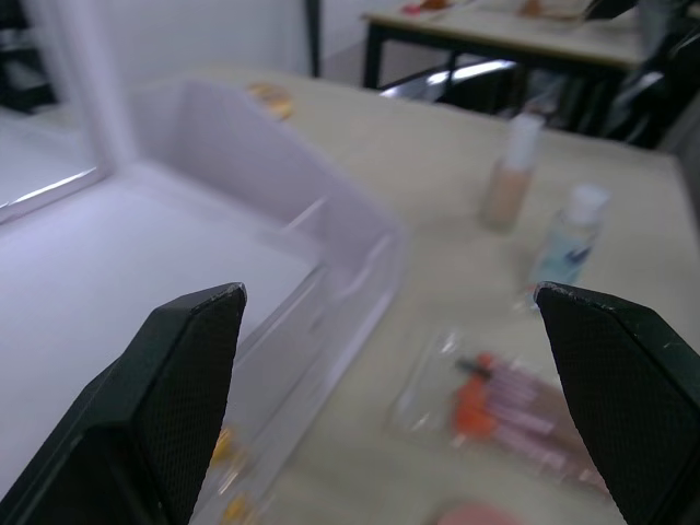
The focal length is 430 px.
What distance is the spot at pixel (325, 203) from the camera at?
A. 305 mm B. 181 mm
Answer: A.
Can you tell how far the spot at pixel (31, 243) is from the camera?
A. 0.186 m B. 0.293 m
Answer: A.
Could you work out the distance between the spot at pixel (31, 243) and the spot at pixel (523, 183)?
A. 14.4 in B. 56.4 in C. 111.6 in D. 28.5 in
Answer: A.
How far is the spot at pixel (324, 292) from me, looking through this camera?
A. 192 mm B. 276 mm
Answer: A.
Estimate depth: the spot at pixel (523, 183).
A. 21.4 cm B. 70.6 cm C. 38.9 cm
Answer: C.
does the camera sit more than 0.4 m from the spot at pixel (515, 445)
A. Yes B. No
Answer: B.
